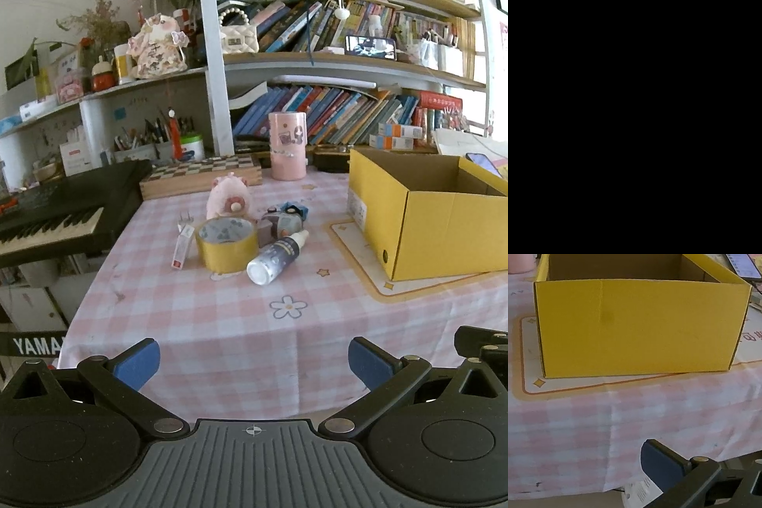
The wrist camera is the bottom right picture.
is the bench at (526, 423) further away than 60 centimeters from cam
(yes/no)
no
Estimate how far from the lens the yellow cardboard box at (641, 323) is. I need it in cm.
Around 29.6 centimeters.
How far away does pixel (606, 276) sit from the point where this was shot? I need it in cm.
It's about 46.1 centimeters away.
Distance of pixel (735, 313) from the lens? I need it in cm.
The camera is 31.6 centimeters from pixel (735, 313).
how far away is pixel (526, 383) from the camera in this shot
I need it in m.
0.310 meters.
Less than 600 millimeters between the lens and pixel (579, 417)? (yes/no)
yes
